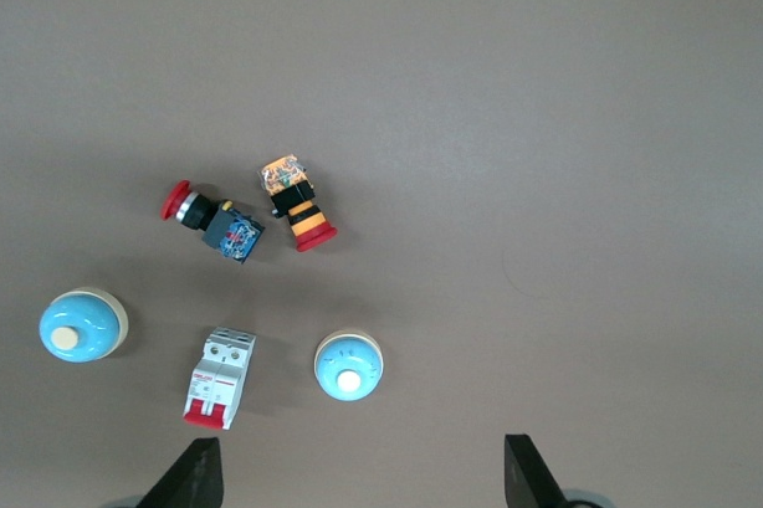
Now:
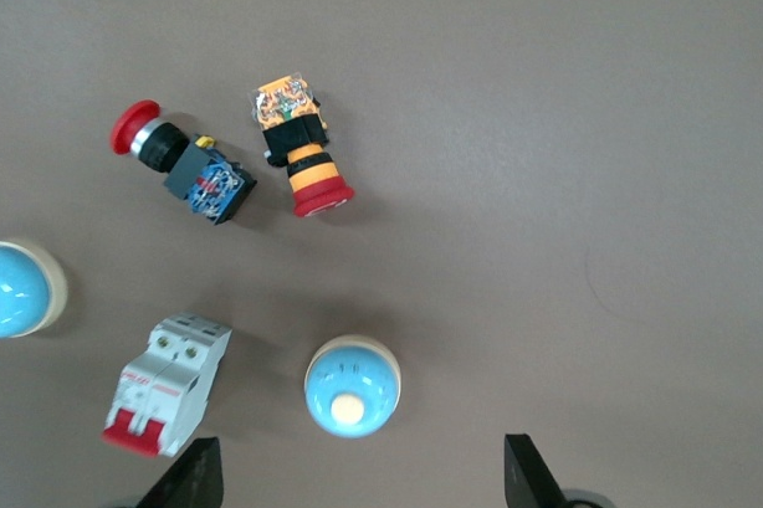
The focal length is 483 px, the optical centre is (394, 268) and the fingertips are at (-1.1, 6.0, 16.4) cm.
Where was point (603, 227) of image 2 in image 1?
[511, 235]
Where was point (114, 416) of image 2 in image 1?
[190, 405]
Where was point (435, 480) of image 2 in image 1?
[415, 424]
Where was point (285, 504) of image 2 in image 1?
[307, 456]
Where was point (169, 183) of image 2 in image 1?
[205, 238]
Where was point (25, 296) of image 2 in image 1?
[103, 329]
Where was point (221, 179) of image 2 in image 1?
[243, 232]
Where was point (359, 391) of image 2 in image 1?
[355, 368]
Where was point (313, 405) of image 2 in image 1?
[323, 382]
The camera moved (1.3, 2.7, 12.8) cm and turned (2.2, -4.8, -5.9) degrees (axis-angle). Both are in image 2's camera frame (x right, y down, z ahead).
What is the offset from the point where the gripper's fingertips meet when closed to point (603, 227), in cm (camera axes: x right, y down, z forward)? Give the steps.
Match in image 1: (511, 235)
Lens distortion: small
With the camera's turn undone = (511, 235) rotated by (-2.2, 4.8, 5.9) degrees = (556, 268)
Shift in x = 556 - 603 = -47 px
Pixels from centre = 556 - 394 = 162 px
Depth = (focal length × move right - pixels from centre × move ahead) / shift = (483 × 1.3 - 162 × 12.8) / (-47) = (627.9 - 2073.6) / (-47) = -1445.7 / (-47) = 30.8 cm
Right of the camera ≈ 13.5 cm
Down from the camera ≈ -2.6 cm
Offset = (right, down, depth) - fingertips = (13.5, -2.6, 30.8) - (-1.1, 6.0, 16.4) = (14.6, -8.6, 14.4) cm
Would closing now pinch that exact spot? no
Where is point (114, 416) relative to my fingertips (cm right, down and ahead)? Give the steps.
Match in image 1: (190, 405)
Lens distortion: small
With the camera's turn undone = (190, 405) rotated by (-2.2, 4.8, 5.9) degrees = (221, 401)
Shift in x = 221 - 114 = 107 px
Pixels from centre = 221 - 394 = -173 px
Depth = (focal length × move right - pixels from centre × move ahead) / shift = (483 × 1.3 - (-173) × 12.8) / 107 = (627.9 - (-2214.4)) / 107 = 2842.3 / 107 = 26.6 cm
Right of the camera ≈ -15.6 cm
Down from the camera ≈ 8.2 cm
Offset = (right, down, depth) - fingertips = (-15.6, 8.2, 26.6) - (-1.1, 6.0, 16.4) = (-14.5, 2.2, 10.2) cm
Would closing now pinch that exact spot? no
